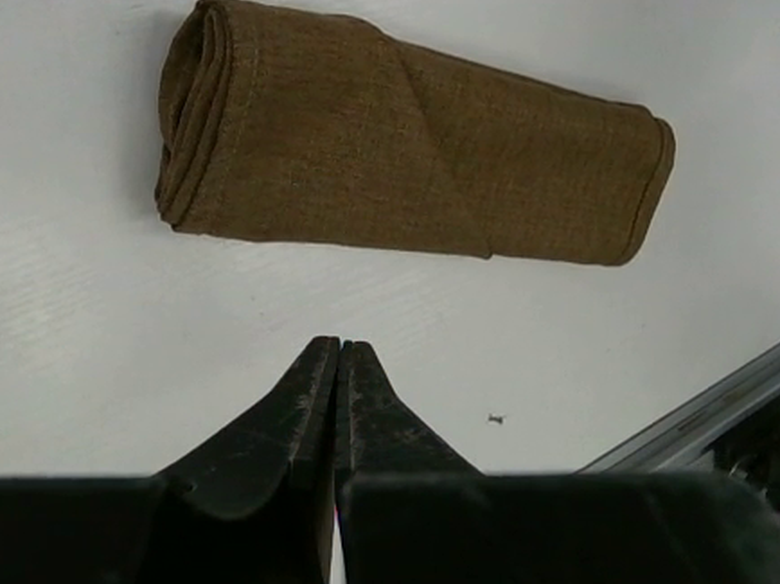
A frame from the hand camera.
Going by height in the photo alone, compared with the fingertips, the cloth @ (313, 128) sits higher.
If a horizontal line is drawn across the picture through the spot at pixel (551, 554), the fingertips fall above it.
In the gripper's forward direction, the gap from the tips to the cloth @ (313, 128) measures 13 centimetres.
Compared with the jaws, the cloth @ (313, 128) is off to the left.
